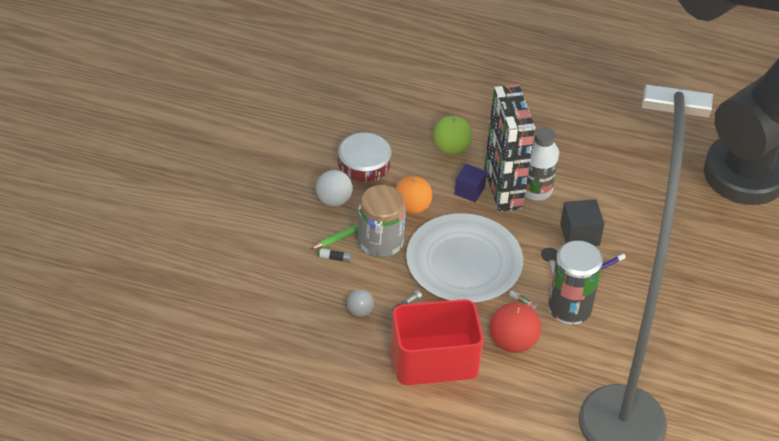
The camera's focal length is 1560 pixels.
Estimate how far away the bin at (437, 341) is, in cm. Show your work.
Actual span ~ 13.1 cm
Endpoints: (392, 346), (482, 338)
Apparent span = sqrt((482 - 392)**2 + (346 - 338)**2) = 90 px
Distance from the camera = focal length * actual span / apparent span = 1560 * 13.1 / 90 = 227.1 cm
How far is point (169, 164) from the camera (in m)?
2.50
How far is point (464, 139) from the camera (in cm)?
250.6
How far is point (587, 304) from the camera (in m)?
2.29
